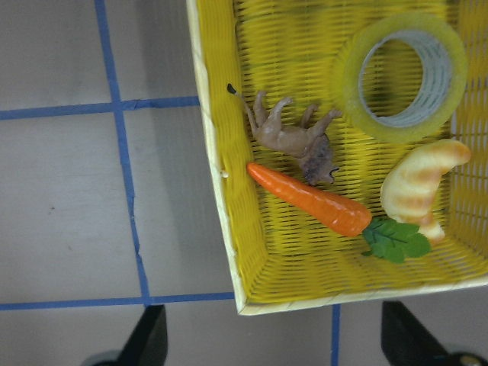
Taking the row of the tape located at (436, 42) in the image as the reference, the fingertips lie below it.
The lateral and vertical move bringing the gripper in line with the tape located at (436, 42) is 150 mm to the right and 164 mm up.
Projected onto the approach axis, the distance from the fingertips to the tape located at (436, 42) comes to 161 mm.
